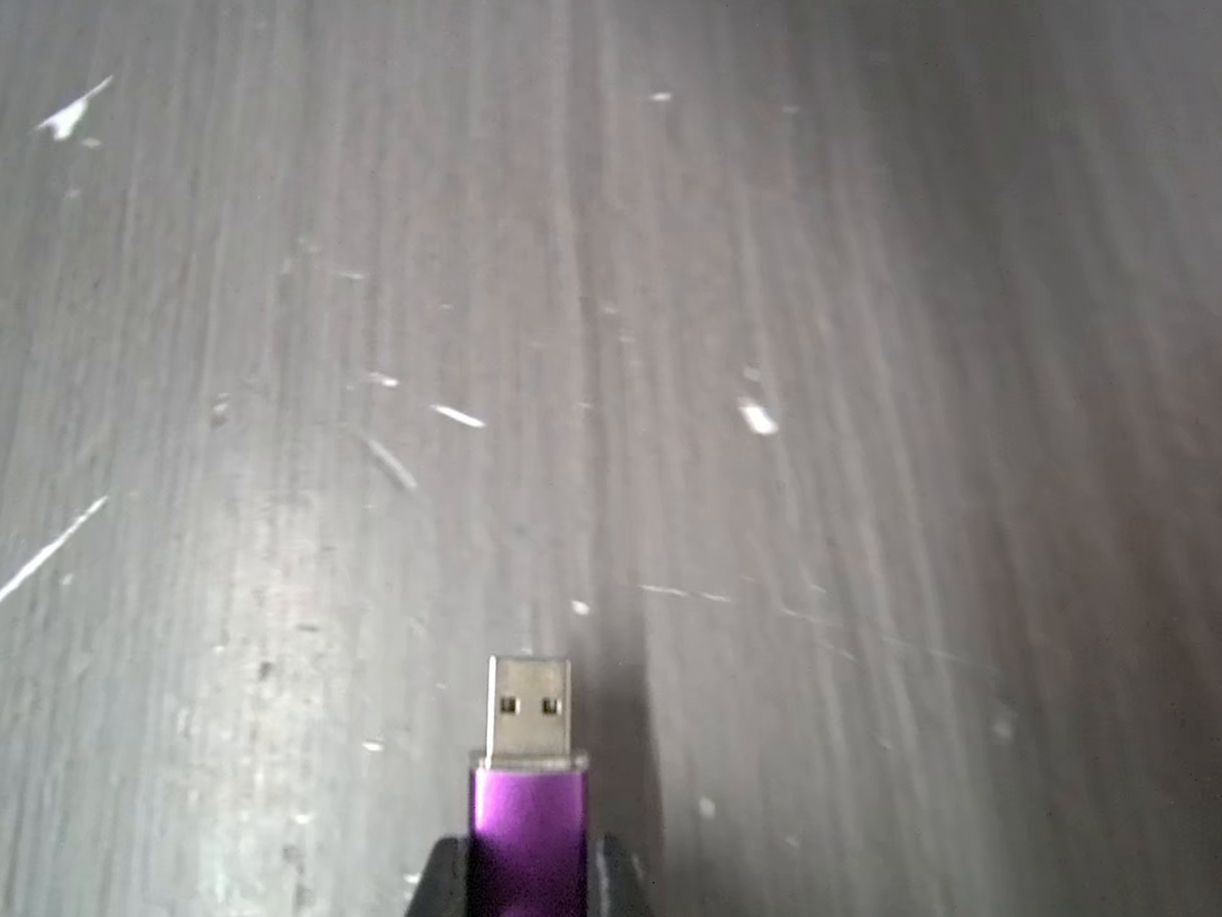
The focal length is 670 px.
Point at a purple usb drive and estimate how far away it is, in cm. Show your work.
Location: (526, 778)
Endpoints: (471, 842), (586, 843)
Apparent size = √((586 − 471)² + (843 − 842)²) = 115 px
Real size ≈ 1.5 cm
Depth = focal length × real size / apparent size = 670 × 1.5 / 115 = 8.7 cm
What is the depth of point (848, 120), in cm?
14.0
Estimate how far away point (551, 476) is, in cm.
12.8
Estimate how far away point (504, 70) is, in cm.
15.5
